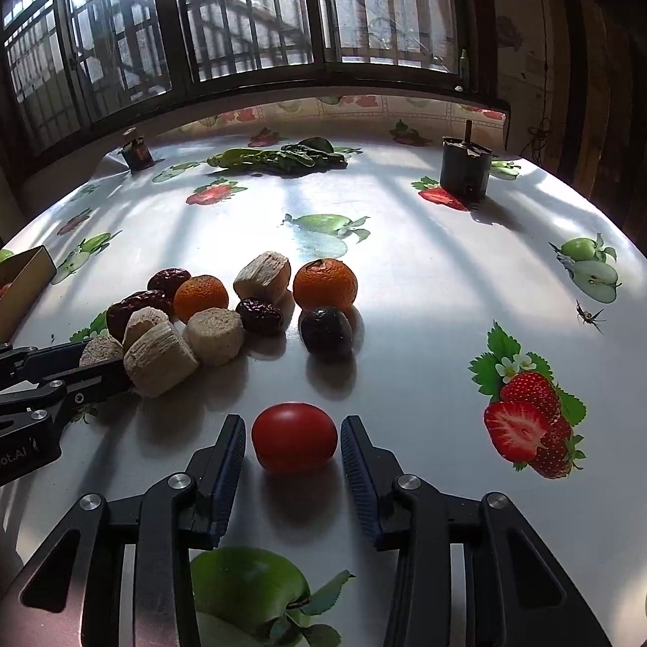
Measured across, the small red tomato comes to 32mm.
